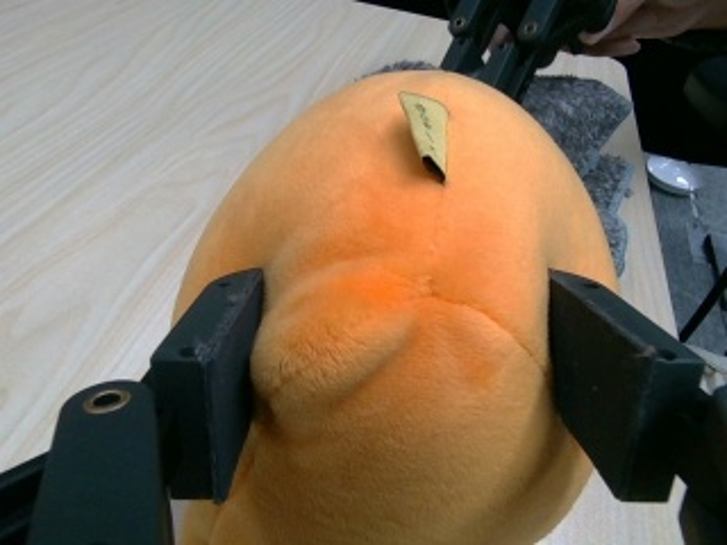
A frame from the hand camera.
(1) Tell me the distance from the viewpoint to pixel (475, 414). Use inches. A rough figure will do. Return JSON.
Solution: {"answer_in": 3}
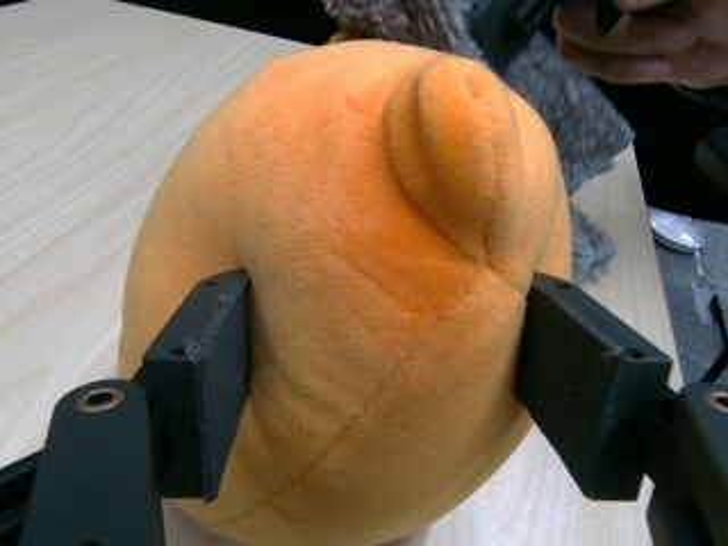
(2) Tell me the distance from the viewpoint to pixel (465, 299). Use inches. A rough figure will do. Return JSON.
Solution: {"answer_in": 3}
